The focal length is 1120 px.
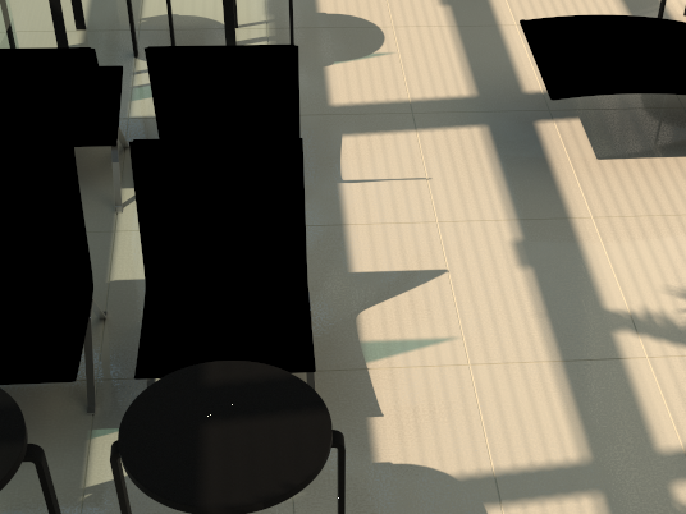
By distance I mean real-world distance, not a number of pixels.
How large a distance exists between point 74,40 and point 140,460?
15.3 feet

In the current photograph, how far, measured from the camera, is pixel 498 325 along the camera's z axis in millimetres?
5233

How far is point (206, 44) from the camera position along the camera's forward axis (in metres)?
7.53

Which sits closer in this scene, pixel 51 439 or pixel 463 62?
pixel 51 439

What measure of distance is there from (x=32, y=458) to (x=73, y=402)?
1.27 meters

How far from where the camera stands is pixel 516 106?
6928 mm

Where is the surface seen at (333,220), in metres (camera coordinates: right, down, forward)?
(-0.05, -0.18, 5.93)

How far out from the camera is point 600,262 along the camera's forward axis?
565 centimetres

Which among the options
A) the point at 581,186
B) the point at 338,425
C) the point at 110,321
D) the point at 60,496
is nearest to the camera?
the point at 60,496

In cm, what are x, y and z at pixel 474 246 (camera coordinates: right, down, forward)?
(67, -5, 575)

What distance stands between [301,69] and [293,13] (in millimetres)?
791

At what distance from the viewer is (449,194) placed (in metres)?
6.14

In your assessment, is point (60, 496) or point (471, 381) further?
point (471, 381)

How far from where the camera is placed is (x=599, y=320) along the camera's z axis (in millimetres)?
5269

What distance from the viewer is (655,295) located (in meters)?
5.43

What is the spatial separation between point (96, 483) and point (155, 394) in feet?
2.97

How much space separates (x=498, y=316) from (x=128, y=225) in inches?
77.1

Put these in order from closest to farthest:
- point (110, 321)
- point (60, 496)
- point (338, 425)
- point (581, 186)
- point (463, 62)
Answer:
point (60, 496), point (338, 425), point (110, 321), point (581, 186), point (463, 62)

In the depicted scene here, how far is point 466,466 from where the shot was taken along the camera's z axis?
448cm

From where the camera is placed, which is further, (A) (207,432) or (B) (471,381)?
(B) (471,381)

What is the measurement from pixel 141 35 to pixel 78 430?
12.0 feet

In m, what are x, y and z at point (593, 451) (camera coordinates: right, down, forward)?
(1.04, 0.80, 4.55)

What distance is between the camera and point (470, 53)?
7.49 metres
